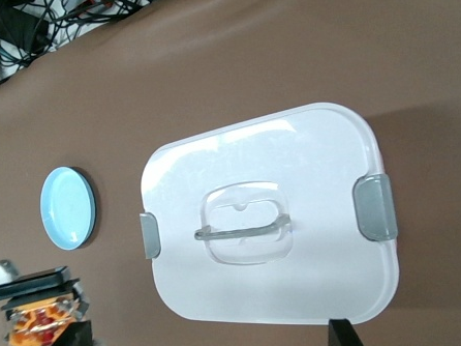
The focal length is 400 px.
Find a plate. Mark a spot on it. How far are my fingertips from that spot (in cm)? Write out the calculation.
Where the fingertips would meet: at (210, 327), depth ≈ 16.4 cm
Plate: at (67, 208), depth ≈ 89.3 cm
Ahead = object depth − fingertip depth = 89.3 − 16.4 = 72.9 cm
Right of the fingertips ≈ -36.9 cm
Down from the fingertips ≈ 0.0 cm
Total distance = √(ahead² + right² + down²) = √(72.9² + (-36.9)² + 0.0²) = 81.7 cm
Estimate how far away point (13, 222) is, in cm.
102.8
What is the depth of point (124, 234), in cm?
80.7
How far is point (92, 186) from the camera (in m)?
0.854
